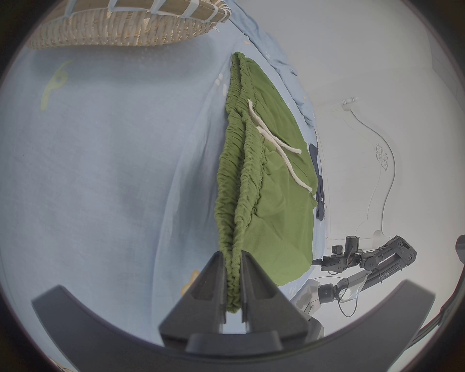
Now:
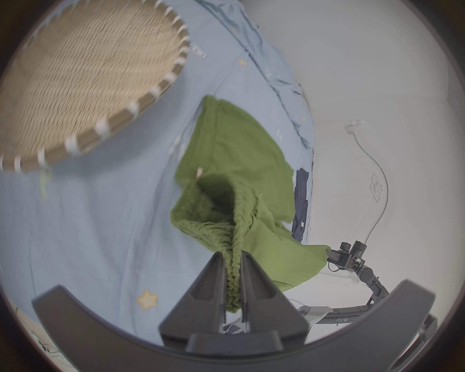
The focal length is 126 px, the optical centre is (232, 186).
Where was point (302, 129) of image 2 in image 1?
[305, 107]
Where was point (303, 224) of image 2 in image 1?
[322, 200]
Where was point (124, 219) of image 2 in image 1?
[166, 140]
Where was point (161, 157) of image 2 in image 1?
[207, 87]
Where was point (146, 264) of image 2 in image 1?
[196, 219]
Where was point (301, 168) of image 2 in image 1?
[311, 144]
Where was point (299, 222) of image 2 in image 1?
[319, 197]
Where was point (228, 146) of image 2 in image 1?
[263, 95]
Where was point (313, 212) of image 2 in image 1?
[326, 190]
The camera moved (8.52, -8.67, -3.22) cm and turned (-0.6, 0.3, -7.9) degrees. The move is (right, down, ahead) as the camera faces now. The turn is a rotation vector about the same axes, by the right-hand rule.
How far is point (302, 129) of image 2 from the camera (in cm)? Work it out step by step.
Same point in image 1: (305, 107)
Lens distortion: too large to triangulate
Depth ≈ 68.8 cm
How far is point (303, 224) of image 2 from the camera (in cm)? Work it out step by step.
Same point in image 1: (322, 200)
Lens distortion: too large to triangulate
Depth ≈ 67.5 cm
